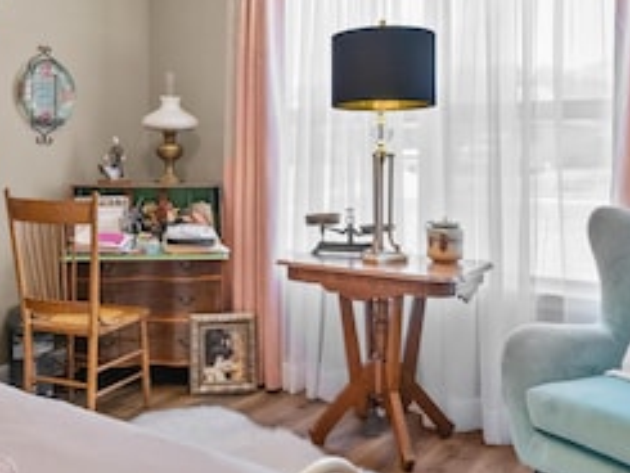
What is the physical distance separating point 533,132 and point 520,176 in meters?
0.18

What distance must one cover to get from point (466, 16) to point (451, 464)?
1833 millimetres

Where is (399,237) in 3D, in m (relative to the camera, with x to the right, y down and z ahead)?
(0.37, 0.00, 3.37)

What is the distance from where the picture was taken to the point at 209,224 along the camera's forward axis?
3.71 m

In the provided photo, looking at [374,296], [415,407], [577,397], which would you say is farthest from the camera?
[415,407]

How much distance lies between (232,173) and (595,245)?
1.81 metres

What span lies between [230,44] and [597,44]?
1.74 m

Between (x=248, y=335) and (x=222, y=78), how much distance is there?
4.55 feet

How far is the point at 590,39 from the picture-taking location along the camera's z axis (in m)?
2.92

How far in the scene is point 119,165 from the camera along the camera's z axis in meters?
3.87

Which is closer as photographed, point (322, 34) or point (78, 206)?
point (78, 206)

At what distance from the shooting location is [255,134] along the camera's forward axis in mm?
3593

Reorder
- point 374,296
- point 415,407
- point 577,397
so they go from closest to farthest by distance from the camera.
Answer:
1. point 577,397
2. point 374,296
3. point 415,407

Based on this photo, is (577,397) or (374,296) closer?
(577,397)

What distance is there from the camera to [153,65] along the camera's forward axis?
417 cm

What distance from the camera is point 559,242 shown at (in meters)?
3.02

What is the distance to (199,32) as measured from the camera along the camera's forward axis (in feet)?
13.0

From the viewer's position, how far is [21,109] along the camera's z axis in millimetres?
3507

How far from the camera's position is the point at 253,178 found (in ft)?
11.9

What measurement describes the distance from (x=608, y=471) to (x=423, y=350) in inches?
54.1

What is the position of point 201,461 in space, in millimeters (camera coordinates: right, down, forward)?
(-188, 364, 1194)

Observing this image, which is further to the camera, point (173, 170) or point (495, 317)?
point (173, 170)

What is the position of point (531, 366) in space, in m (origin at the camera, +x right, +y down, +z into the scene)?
(0.64, 0.39, 2.29)
